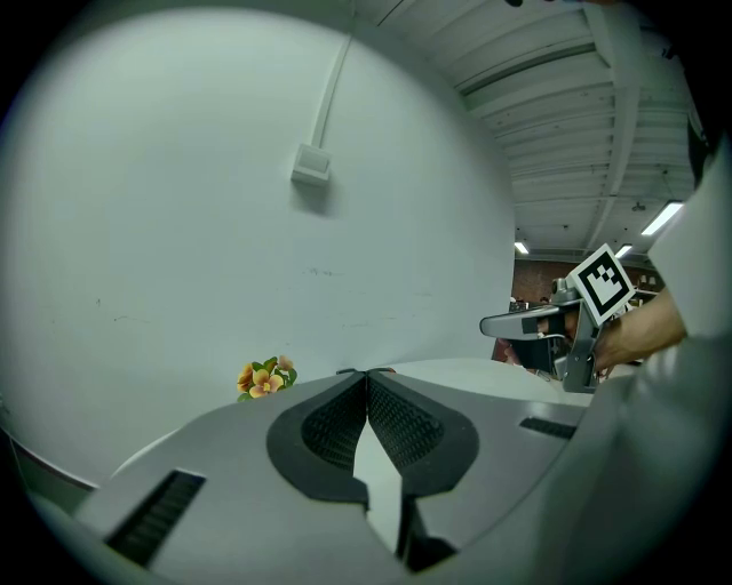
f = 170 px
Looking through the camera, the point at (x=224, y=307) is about 31.6 cm away.
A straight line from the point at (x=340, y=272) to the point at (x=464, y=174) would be 89.0 cm long.
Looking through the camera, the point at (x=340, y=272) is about 45.5 cm away.
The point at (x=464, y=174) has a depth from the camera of 75.0 cm.
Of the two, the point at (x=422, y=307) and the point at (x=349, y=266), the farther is the point at (x=422, y=307).
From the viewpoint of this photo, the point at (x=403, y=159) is 51.8 cm away.
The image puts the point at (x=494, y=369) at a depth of 55.1 cm.
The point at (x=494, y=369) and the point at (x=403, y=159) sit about 86.5 cm from each other.
